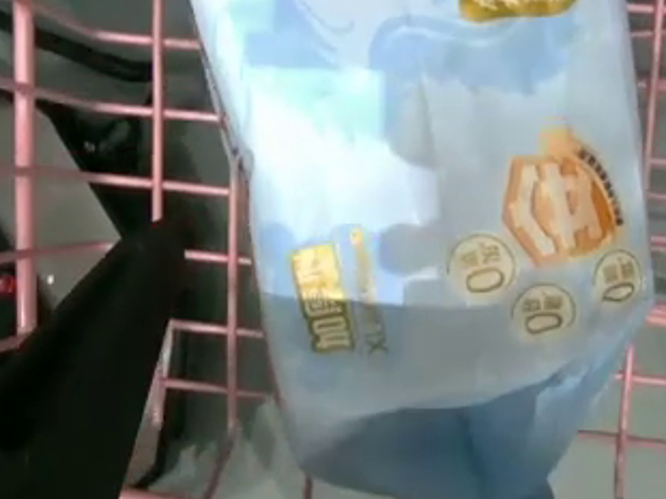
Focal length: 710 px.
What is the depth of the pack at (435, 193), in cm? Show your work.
Physical size ≈ 6.9 cm
Edges: (250, 213), (643, 171)
Apparent size = √((643 − 250)² + (213 − 171)²) = 395 px
Distance from the camera = focal length × physical size ÷ apparent size = 710 × 6.9 ÷ 395 = 12.4 cm
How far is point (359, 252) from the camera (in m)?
0.117
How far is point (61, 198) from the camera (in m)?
0.678
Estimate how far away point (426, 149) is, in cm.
11.4
